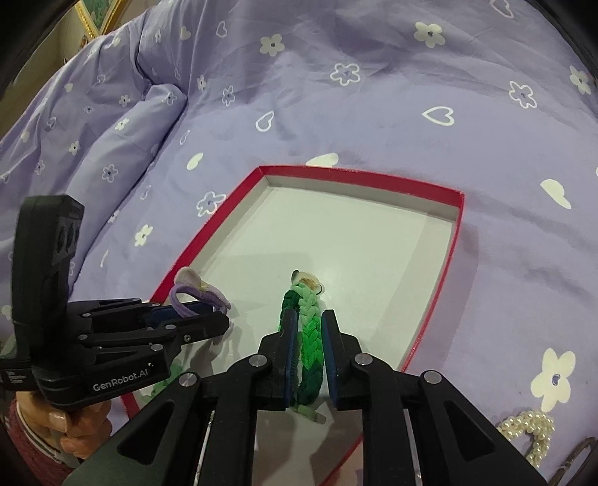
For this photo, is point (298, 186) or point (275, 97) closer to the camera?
point (298, 186)
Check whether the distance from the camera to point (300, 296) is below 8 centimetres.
no
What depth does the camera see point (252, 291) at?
18.2 centimetres
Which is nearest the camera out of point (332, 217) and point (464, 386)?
point (464, 386)
